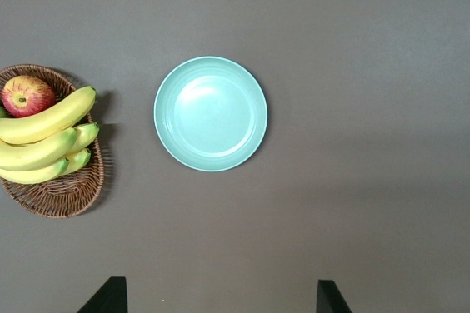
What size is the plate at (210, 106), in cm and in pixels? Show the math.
True size ≈ 19.7 cm
Edges: (210, 57), (210, 171)
Apparent size = 171 - 57 = 114 px
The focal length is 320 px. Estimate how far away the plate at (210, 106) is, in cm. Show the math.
Distance = focal length × true size / apparent size = 320 × 19.7 / 114 = 55.3 cm
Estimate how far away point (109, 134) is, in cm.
60.1
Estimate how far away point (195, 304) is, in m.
0.68
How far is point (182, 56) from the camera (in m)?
0.56
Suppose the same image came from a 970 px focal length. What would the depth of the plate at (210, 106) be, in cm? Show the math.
Distance = focal length × true size / apparent size = 970 × 19.7 / 114 = 167.6 cm
